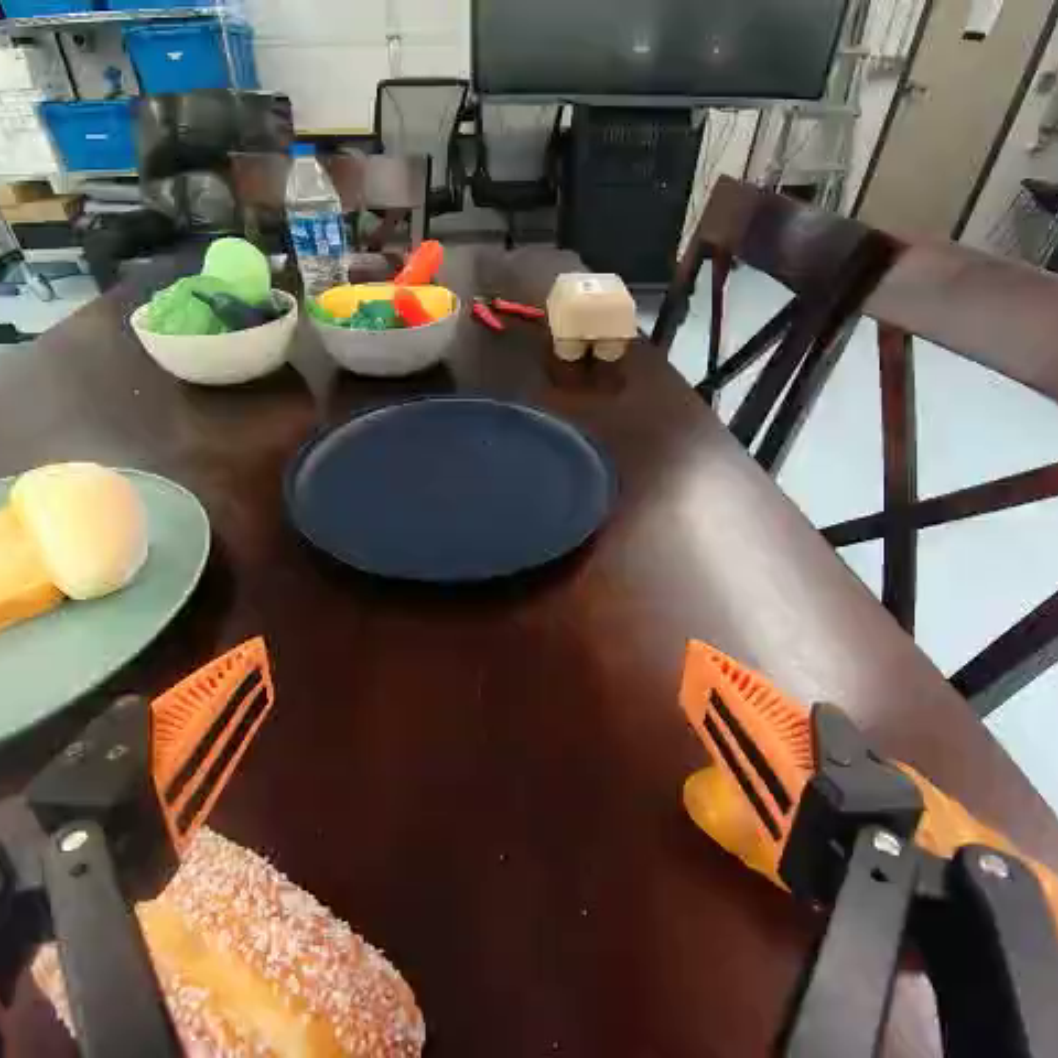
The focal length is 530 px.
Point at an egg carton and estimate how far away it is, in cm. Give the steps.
Pixel: (594, 314)
Endpoints: (547, 317), (638, 317)
Apparent span = 638 − 547 = 91 px
Actual span ≈ 10.1 cm
Distance from the camera = focal length × actual span ÷ apparent span = 530 × 10.1 ÷ 91 = 58.8 cm
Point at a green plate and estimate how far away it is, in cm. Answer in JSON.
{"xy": [148, 635], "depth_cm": 28.8}
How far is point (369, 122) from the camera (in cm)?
326.2
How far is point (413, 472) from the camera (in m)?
0.429
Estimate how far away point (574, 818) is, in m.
0.232
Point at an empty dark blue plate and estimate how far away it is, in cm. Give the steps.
Pixel: (452, 490)
Endpoints: (285, 490), (616, 490)
Apparent span = 616 − 285 = 331 px
Actual span ≈ 24.6 cm
Distance from the camera = focal length × actual span ÷ apparent span = 530 × 24.6 ÷ 331 = 39.4 cm
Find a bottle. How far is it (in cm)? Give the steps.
Pixel: (318, 223)
Endpoints: (290, 228), (342, 219)
Apparent span = √((342 − 290)² + (228 − 219)²) = 53 px
Actual span ≈ 6.1 cm
Distance from the camera = focal length × actual span ÷ apparent span = 530 × 6.1 ÷ 53 = 61.0 cm
